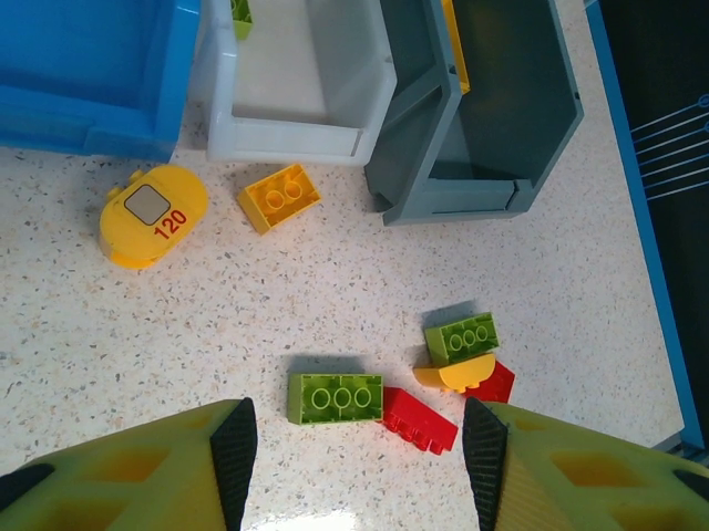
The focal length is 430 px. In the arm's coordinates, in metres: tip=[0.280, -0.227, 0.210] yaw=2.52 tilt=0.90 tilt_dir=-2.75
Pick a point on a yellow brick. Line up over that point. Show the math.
Yellow brick: pixel (279, 197)
Spot straight below the gripper: (176, 392)
Gap right in the picture ≈ 0.048 m
Gap up in the picture ≈ 0.128 m
Picture right, in the arm's axes = (cos(yaw), sin(yaw)) = (cos(2.52), sin(2.52)) = (-0.813, 0.582)
Picture up, in the arm's axes = (-sin(yaw), cos(yaw)) = (-0.582, -0.813)
Move = gap right · picture right + gap up · picture up = 0.048 · (-0.813, 0.582) + 0.128 · (-0.582, -0.813) = (-0.114, -0.076) m
New position = tip + move = (0.280, -0.227) + (-0.114, -0.076) = (0.166, -0.303) m
Distance to move = √((-0.114)² + (-0.076)²) = 0.137 m
Already lined up (within 0.02 m)? 0.137 ≥ 0.02, so no
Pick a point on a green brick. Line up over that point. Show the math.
Green brick: pixel (335, 397)
Spot straight below the gripper: (176, 392)
Gap right in the picture ≈ 0.096 m
Gap up in the picture ≈ -0.003 m
Picture right, in the arm's axes = (cos(yaw), sin(yaw)) = (cos(2.52), sin(2.52)) = (-0.813, 0.582)
Picture up, in the arm's axes = (-sin(yaw), cos(yaw)) = (-0.582, -0.813)
Move = gap right · picture right + gap up · picture up = 0.096 · (-0.813, 0.582) + (-0.003) · (-0.582, -0.813) = (-0.076, 0.058) m
New position = tip + move = (0.280, -0.227) + (-0.076, 0.058) = (0.204, -0.169) m
Distance to move = √((-0.076)² + 0.058²) = 0.096 m
Already lined up (within 0.02 m)? 0.096 ≥ 0.02, so no
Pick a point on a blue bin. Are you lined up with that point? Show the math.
Blue bin: pixel (89, 105)
Spot straight below the gripper: (176, 392)
Gap right in the picture ≈ -0.067 m
Gap up in the picture ≈ 0.138 m
Picture right, in the arm's axes = (cos(yaw), sin(yaw)) = (cos(2.52), sin(2.52)) = (-0.813, 0.582)
Picture up, in the arm's axes = (-sin(yaw), cos(yaw)) = (-0.582, -0.813)
Move = gap right · picture right + gap up · picture up = -0.067 · (-0.813, 0.582) + 0.138 · (-0.582, -0.813) = (-0.026, -0.151) m
New position = tip + move = (0.280, -0.227) + (-0.026, -0.151) = (0.254, -0.378) m
Distance to move = √((-0.026)² + (-0.151)²) = 0.153 m
Lined up (within 0.02 m)? 0.153 ≥ 0.02, so no
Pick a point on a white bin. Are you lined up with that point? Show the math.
White bin: pixel (299, 138)
Spot straight below the gripper: (176, 392)
Gap right in the picture ≈ 0.052 m
Gap up in the picture ≈ 0.164 m
Picture right, in the arm's axes = (cos(yaw), sin(yaw)) = (cos(2.52), sin(2.52)) = (-0.813, 0.582)
Picture up, in the arm's axes = (-sin(yaw), cos(yaw)) = (-0.582, -0.813)
Move = gap right · picture right + gap up · picture up = 0.052 · (-0.813, 0.582) + 0.164 · (-0.582, -0.813) = (-0.138, -0.103) m
New position = tip + move = (0.280, -0.227) + (-0.138, -0.103) = (0.142, -0.330) m
Distance to move = √((-0.138)² + (-0.103)²) = 0.172 m
Lined up (within 0.02 m)? 0.172 ≥ 0.02, so no
